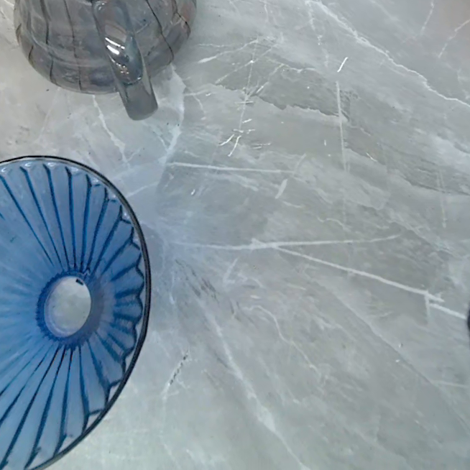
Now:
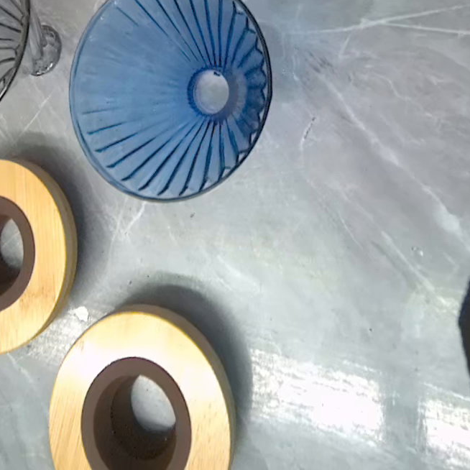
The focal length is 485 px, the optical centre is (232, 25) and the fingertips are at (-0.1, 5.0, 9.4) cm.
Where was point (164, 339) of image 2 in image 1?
out of view
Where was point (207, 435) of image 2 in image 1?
out of view
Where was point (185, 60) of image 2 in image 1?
[45, 261]
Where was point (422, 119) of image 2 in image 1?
[305, 372]
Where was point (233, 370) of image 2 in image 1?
out of view
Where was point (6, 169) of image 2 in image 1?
out of view
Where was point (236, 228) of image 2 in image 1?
out of view
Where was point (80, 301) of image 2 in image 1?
out of view
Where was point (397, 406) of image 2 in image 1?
out of view
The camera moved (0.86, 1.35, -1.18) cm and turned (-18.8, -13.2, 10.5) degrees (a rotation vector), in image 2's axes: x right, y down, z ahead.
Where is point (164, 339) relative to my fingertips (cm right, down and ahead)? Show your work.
In image 1: out of view, so can't triangulate
Estimated depth: about 25.0 cm
Right of the camera: about -3.5 cm
Down from the camera: about 15.2 cm
Offset = (right, down, depth) - fingertips = (-3.5, 15.2, 25.0) - (-0.1, 5.0, 9.4) = (-3.4, 10.2, 15.6) cm
Between the fingers? no
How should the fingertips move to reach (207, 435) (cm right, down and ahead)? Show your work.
In image 1: out of view, so can't triangulate
Estimated depth: about 23.7 cm
Right of the camera: about -1.2 cm
Down from the camera: about 18.8 cm
Offset = (right, down, depth) - fingertips = (-1.2, 18.8, 23.7) - (-0.1, 5.0, 9.4) = (-1.1, 13.8, 14.3) cm
Between the fingers? no
